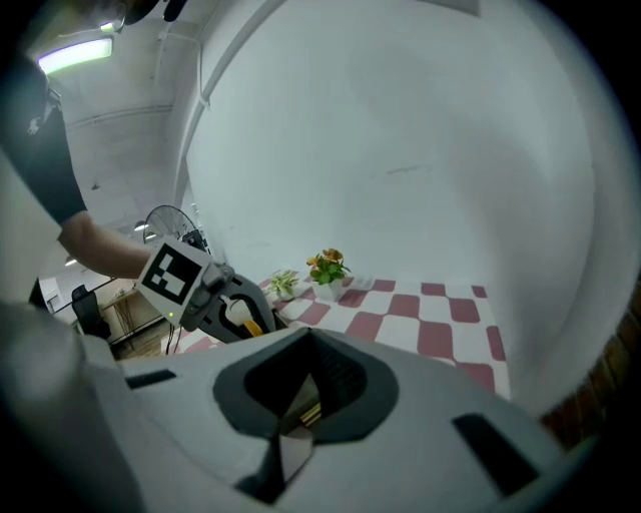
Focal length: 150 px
### What depth would a depth sensor at the camera report for the yellow handle at (254, 329) (centimeters)?
21.0

### What depth would a depth sensor at the camera report for the point at (233, 235) (centimeters)?
98.0

### What depth would a depth sensor at the camera report for the point at (278, 203) (centimeters)?
60.5

